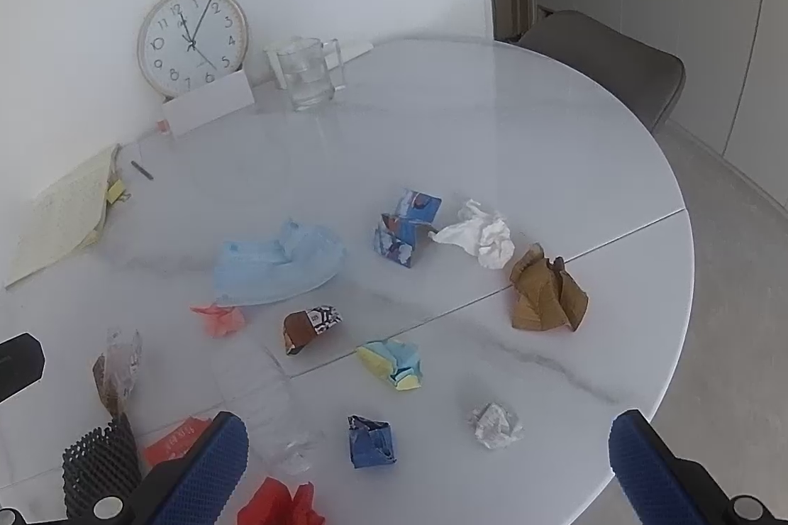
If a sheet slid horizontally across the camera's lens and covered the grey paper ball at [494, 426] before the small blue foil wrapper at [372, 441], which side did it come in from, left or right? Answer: Right
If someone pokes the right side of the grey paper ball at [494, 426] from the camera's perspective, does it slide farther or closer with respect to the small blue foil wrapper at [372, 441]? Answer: Closer
